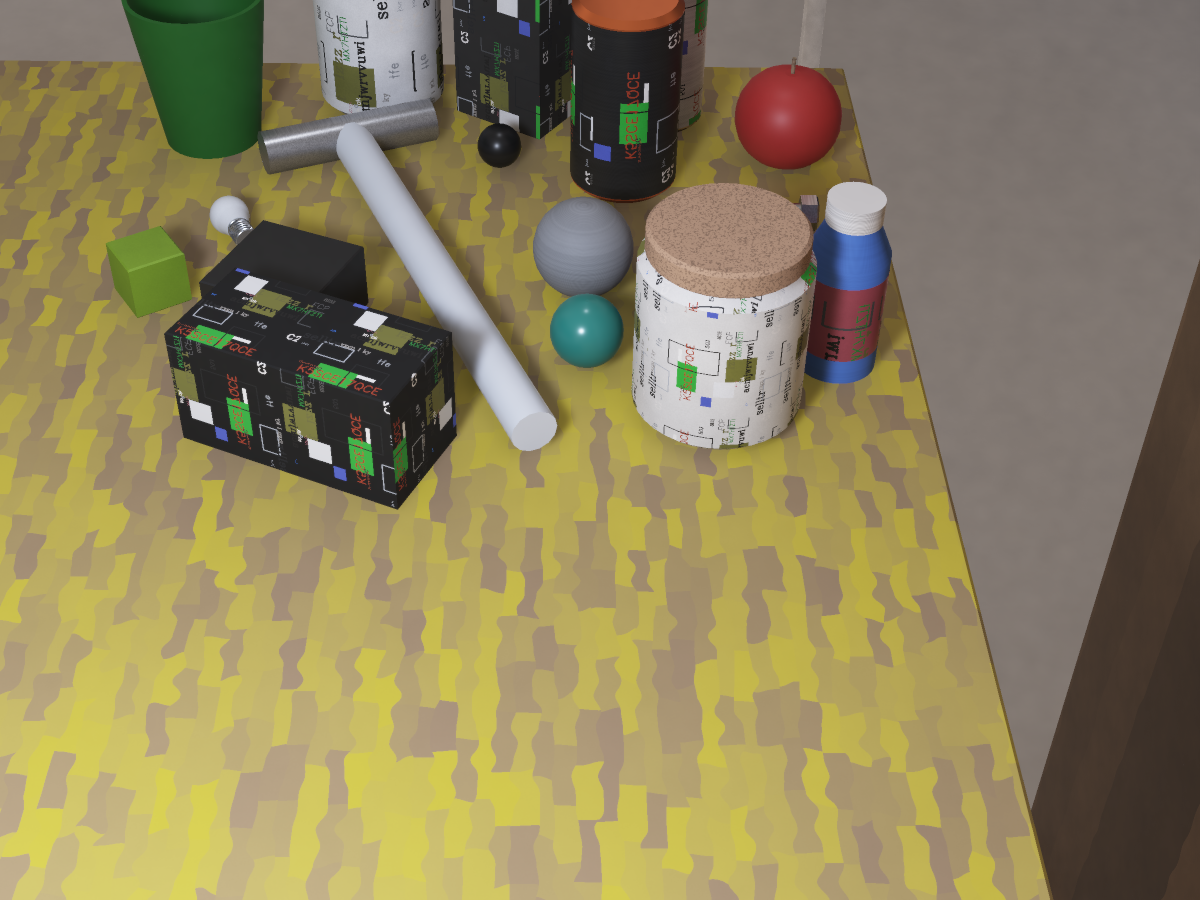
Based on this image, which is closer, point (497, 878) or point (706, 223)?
point (497, 878)

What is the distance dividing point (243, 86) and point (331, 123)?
0.189ft

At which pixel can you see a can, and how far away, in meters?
(625, 96), 0.988 meters

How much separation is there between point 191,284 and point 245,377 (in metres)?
0.174

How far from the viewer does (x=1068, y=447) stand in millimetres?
2255

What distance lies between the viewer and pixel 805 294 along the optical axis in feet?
2.696

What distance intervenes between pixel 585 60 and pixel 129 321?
30.0 cm

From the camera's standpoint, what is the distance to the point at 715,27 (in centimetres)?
312.7

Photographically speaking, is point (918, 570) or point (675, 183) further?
point (675, 183)

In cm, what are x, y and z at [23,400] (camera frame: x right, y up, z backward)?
(-30.2, 2.6, -88.9)

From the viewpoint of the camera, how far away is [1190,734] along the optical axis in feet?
4.313

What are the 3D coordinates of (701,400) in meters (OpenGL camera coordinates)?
(0.050, 0.025, -0.842)

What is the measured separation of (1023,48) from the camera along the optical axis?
121.62 inches

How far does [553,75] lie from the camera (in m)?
1.078

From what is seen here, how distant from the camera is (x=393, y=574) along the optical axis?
0.798 m

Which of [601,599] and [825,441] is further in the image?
[825,441]

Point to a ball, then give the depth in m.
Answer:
(583,247), 0.926 m

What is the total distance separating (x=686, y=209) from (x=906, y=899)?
13.73 inches

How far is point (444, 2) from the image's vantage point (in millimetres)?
3182
